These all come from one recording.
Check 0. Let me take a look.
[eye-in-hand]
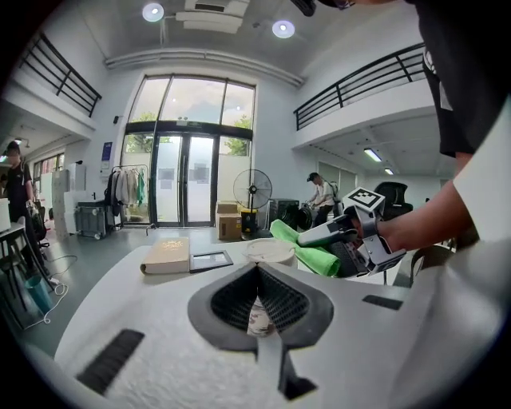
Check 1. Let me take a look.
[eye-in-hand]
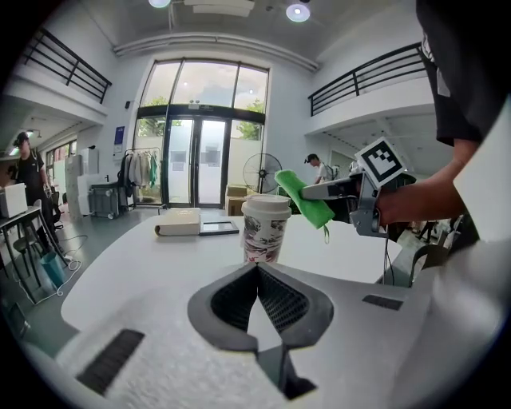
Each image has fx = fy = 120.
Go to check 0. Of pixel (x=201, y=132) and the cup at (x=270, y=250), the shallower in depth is the cup at (x=270, y=250).
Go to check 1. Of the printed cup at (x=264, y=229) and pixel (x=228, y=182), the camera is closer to the printed cup at (x=264, y=229).
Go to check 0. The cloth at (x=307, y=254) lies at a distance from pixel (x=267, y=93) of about 4.4 m.
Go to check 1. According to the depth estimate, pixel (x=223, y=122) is 2.8 m from the camera.
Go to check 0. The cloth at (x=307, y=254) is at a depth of 0.2 m.
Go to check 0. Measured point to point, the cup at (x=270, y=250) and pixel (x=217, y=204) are 2.7 m apart.
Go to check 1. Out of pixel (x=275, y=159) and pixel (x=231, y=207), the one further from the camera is pixel (x=275, y=159).
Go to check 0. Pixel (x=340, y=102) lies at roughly 1.8 m from the camera.
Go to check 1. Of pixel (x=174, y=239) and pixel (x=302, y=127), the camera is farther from pixel (x=302, y=127).
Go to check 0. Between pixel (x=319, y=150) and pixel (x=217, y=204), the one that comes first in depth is pixel (x=217, y=204).
